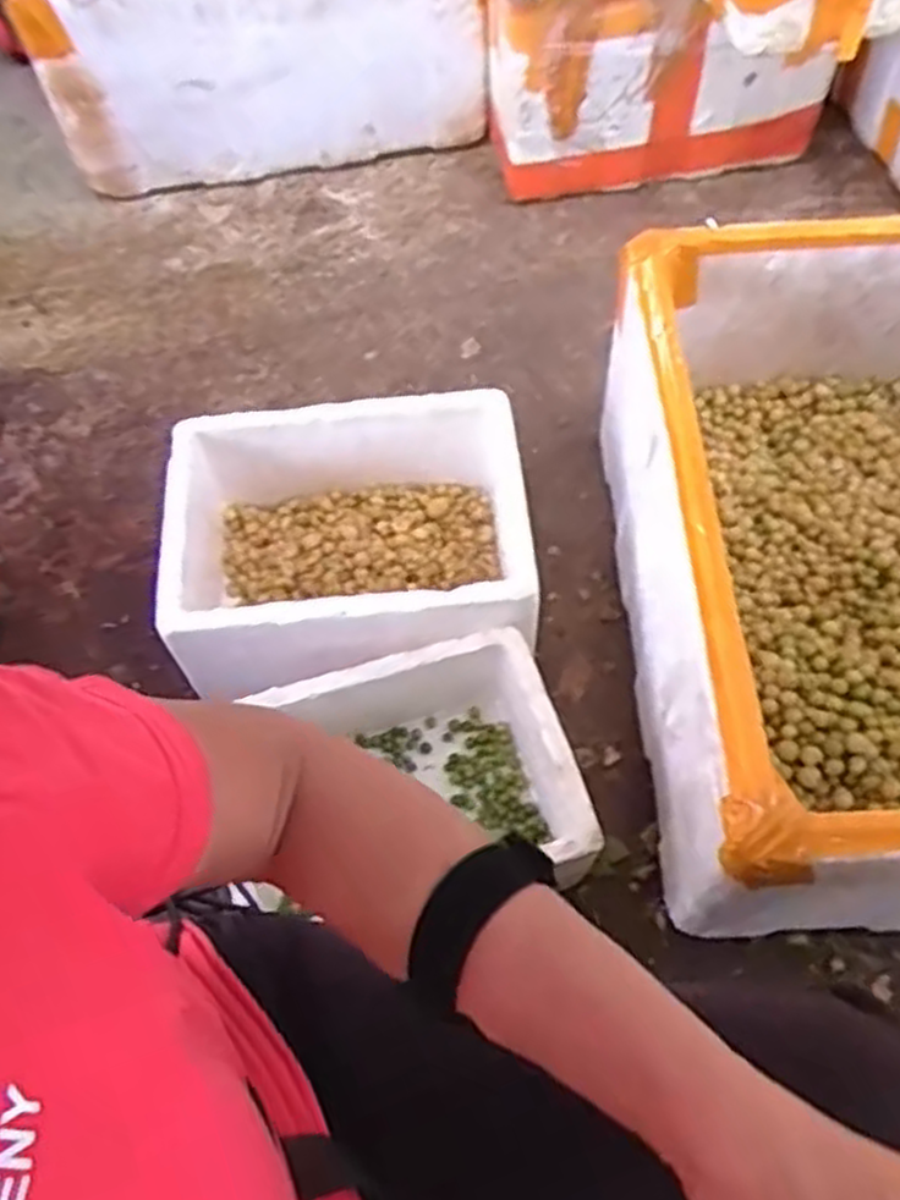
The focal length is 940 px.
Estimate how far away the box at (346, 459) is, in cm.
91.4
